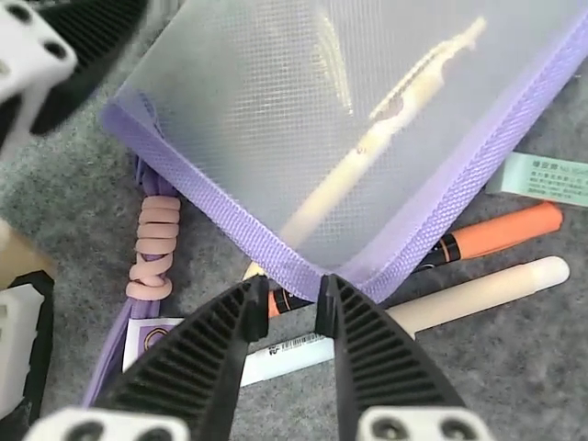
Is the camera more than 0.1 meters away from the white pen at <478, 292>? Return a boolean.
True
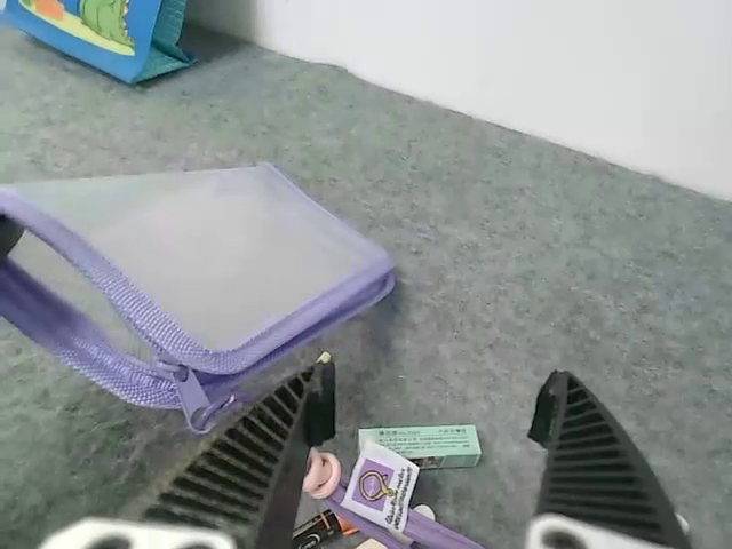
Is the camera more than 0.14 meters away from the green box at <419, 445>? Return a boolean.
True
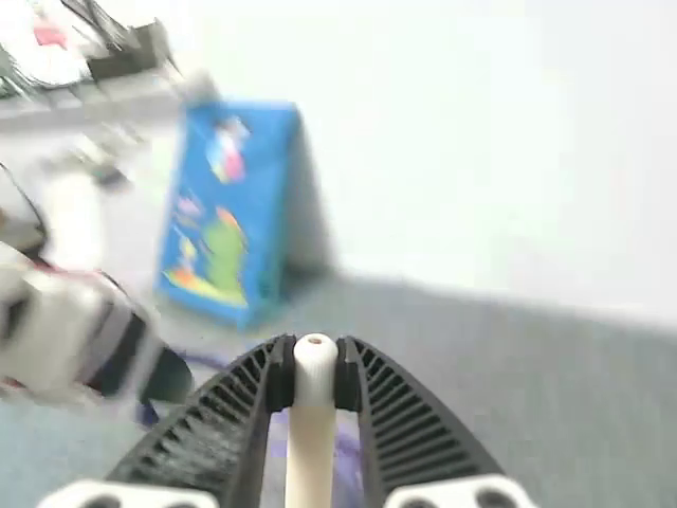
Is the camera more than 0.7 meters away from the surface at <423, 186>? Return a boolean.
False
